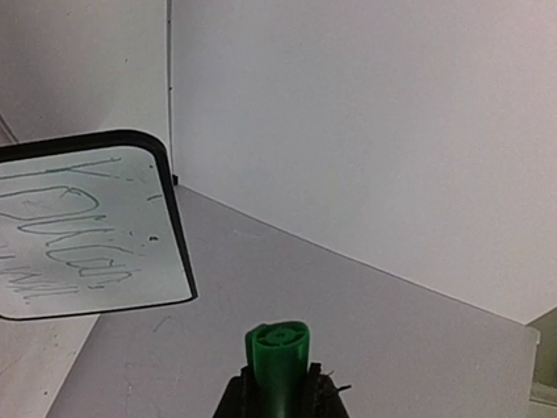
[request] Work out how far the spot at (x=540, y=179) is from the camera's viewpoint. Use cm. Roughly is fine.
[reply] 60 cm
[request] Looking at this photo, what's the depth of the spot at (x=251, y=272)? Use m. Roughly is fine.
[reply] 0.96 m
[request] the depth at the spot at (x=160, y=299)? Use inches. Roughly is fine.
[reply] 17 in
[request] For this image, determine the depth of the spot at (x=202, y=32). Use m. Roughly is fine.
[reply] 0.61 m
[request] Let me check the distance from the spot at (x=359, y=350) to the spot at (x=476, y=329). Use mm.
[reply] 302 mm
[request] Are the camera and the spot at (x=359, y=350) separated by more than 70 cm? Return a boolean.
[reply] true
